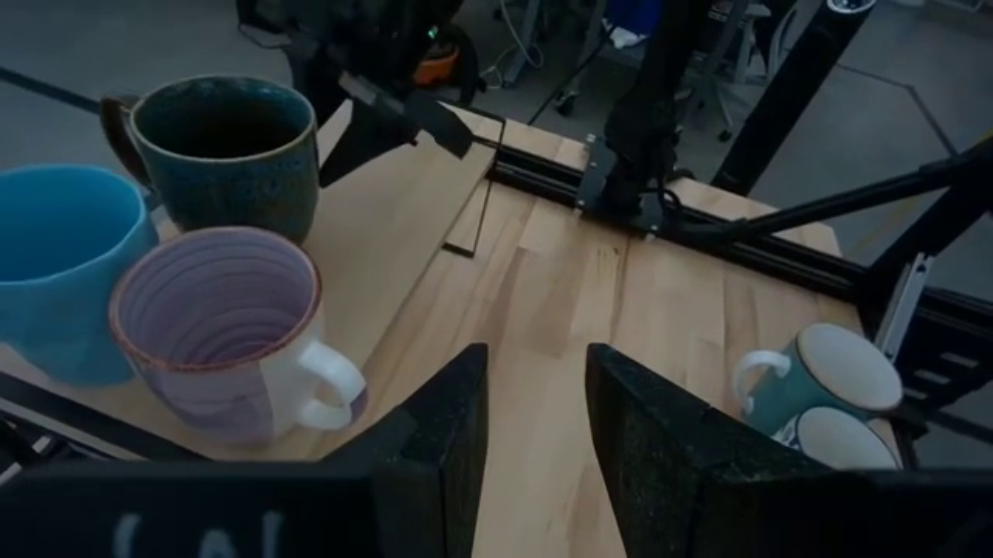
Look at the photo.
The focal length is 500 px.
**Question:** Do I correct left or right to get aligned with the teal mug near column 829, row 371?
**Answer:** right

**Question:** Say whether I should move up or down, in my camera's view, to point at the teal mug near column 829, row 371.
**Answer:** down

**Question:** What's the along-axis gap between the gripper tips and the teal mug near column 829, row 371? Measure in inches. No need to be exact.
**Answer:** 12 inches

